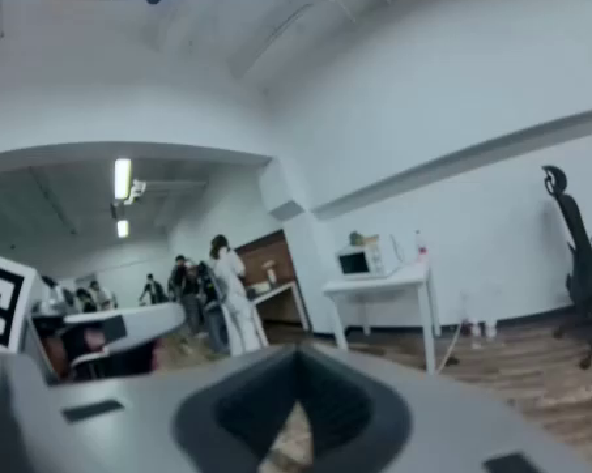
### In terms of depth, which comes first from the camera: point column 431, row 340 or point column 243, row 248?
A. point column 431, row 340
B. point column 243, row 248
A.

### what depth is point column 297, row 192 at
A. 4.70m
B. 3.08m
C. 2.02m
C.

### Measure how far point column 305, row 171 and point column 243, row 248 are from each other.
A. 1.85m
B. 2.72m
A.

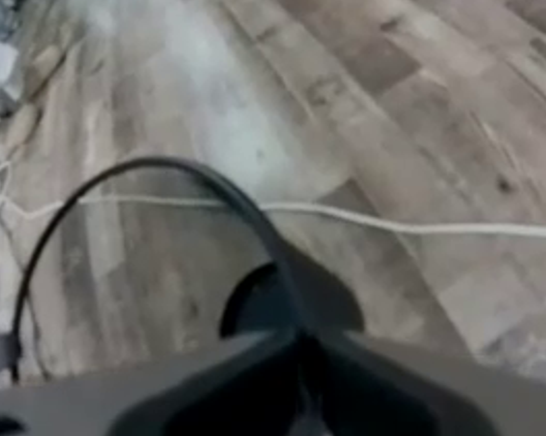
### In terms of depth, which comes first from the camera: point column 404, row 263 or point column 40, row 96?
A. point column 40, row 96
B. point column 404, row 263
B.

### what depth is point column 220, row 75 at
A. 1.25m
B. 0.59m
B.

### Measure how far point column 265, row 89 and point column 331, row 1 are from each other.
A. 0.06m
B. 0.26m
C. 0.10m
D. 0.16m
B.

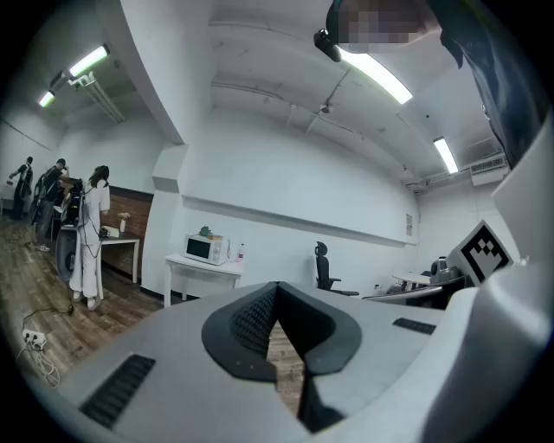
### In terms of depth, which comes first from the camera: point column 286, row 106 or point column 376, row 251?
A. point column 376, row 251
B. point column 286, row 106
B.

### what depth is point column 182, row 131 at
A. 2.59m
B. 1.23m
B.

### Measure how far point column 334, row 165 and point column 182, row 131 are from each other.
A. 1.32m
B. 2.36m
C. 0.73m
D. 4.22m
B.

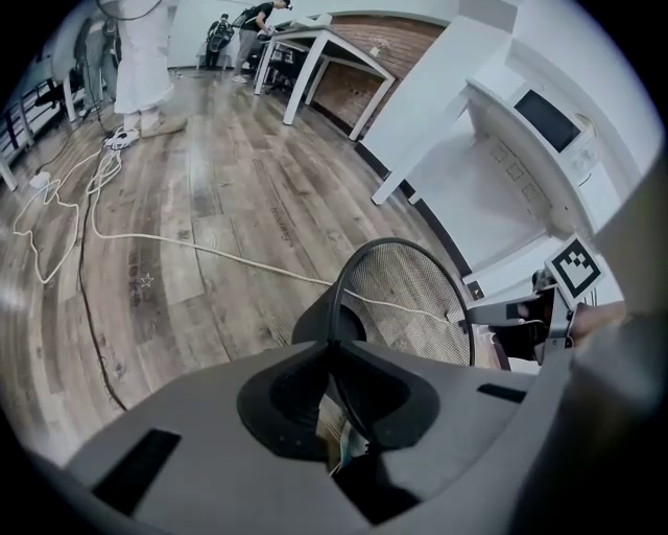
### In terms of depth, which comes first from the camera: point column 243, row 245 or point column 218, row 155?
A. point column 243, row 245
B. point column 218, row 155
A.

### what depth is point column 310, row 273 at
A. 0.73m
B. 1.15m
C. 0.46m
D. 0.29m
C.

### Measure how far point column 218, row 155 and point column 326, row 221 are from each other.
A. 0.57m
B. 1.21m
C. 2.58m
A.

